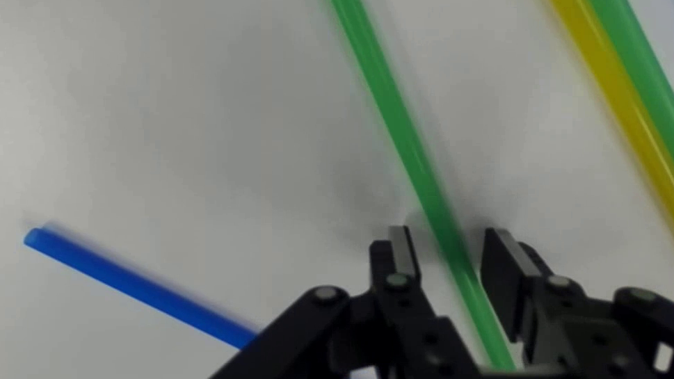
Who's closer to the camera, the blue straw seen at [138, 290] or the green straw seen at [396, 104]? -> green straw
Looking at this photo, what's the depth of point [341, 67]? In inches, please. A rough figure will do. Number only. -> 6
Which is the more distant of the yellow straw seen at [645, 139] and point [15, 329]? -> point [15, 329]
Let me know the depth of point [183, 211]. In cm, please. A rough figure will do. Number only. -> 18
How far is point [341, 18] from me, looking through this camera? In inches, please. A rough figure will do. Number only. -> 6
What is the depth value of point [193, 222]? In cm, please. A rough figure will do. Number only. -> 18
